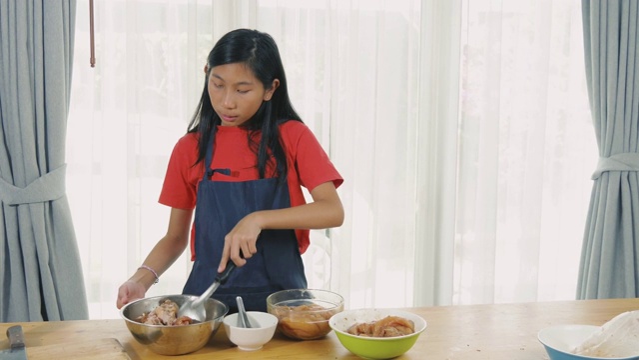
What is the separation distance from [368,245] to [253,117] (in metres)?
1.37

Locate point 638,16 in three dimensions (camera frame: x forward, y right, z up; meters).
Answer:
(3.26, 1.50, 0.77)

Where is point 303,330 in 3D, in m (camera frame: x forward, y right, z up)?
(1.56, -0.04, -0.34)

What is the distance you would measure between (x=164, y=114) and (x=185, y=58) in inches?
10.0

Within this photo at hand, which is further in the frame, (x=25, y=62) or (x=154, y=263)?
(x=25, y=62)

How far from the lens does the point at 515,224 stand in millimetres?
3406

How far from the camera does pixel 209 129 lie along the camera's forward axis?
6.65 feet

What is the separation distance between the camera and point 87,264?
9.59 feet

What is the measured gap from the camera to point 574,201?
346cm

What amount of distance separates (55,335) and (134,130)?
146 cm

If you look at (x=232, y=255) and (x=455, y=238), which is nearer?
(x=232, y=255)

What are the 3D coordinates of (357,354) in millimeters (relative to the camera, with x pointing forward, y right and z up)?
(1475, 81, -369)

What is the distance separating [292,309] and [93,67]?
1.61 meters

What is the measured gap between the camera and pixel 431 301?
11.1 feet

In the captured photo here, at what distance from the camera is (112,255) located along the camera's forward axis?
9.62 feet

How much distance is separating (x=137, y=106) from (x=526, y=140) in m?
1.83

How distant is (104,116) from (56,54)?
32cm

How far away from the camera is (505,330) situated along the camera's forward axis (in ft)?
5.58

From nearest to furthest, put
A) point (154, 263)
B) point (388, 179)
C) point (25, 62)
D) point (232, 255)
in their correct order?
point (232, 255)
point (154, 263)
point (25, 62)
point (388, 179)

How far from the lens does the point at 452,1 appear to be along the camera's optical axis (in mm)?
3248

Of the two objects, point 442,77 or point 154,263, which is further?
point 442,77

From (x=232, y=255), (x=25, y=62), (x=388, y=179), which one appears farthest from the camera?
(x=388, y=179)

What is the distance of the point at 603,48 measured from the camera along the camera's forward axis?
3229 millimetres
